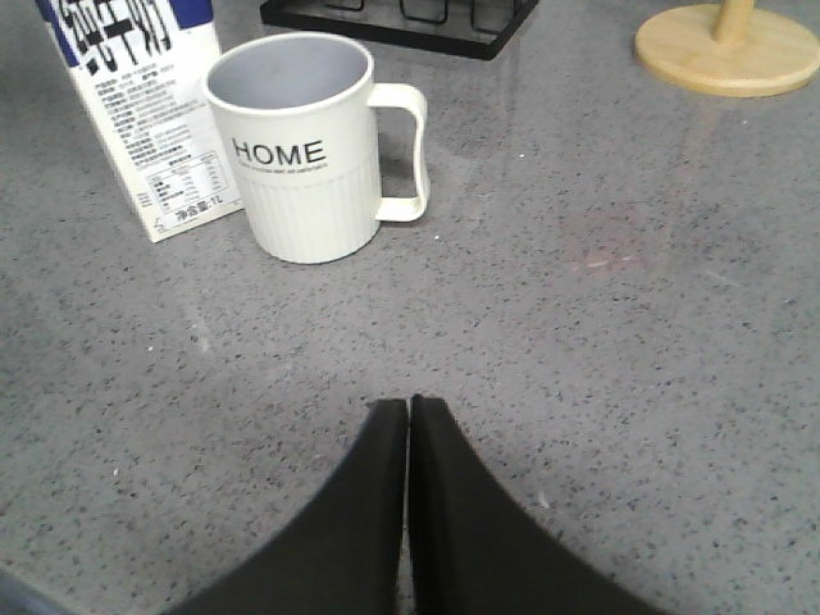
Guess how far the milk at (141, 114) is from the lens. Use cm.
around 33.1 cm

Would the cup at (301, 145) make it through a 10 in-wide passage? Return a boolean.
true

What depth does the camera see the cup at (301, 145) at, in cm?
around 29.6 cm

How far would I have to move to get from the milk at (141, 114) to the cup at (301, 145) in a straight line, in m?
around 0.098 m

